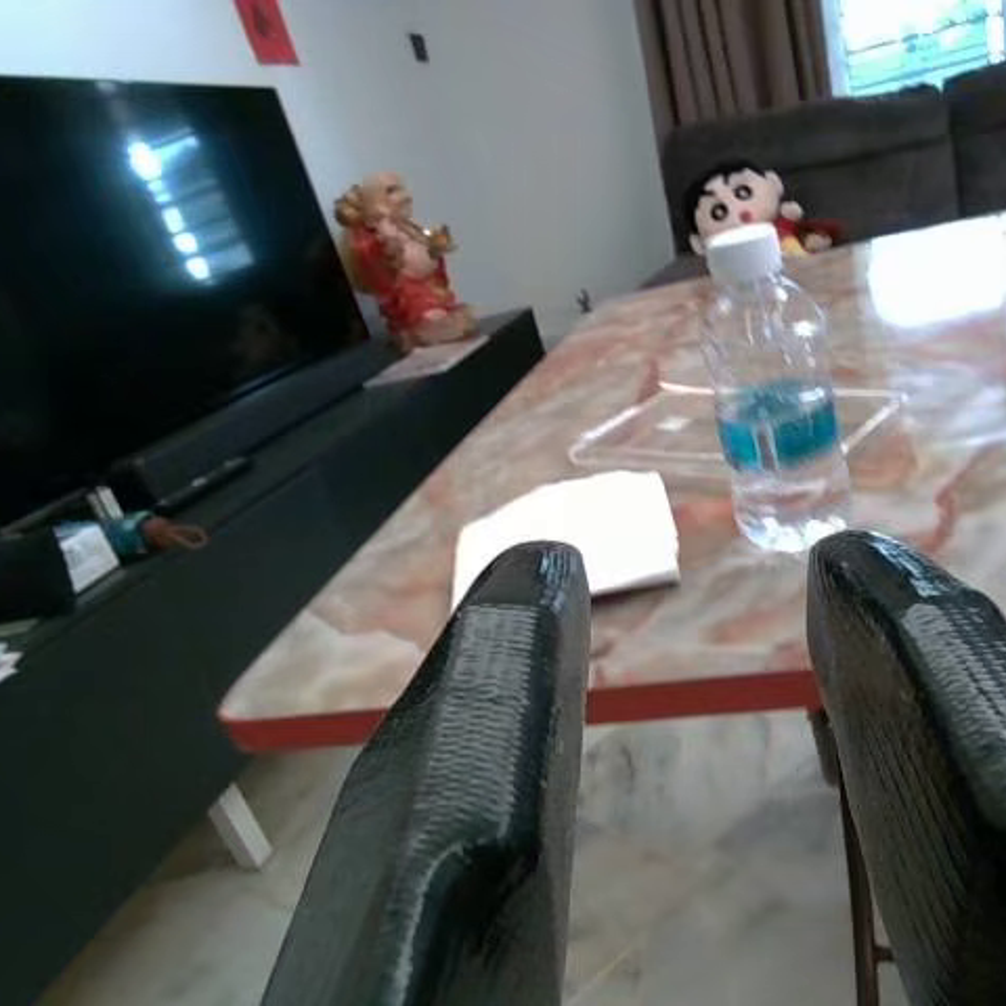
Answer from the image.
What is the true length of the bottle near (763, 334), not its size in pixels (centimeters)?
14.0

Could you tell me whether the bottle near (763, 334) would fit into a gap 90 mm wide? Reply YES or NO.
YES

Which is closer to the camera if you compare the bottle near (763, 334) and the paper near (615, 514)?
bottle

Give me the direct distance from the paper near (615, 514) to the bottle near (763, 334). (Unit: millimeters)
123

